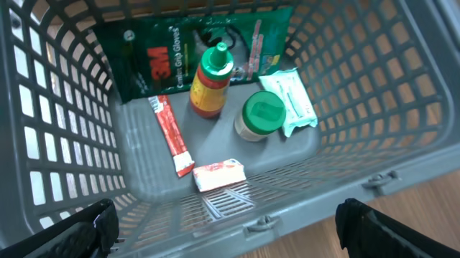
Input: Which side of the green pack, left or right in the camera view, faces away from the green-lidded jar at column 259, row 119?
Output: left
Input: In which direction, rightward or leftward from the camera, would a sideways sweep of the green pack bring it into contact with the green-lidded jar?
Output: rightward
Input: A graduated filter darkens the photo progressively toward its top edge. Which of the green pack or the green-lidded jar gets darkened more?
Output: the green pack
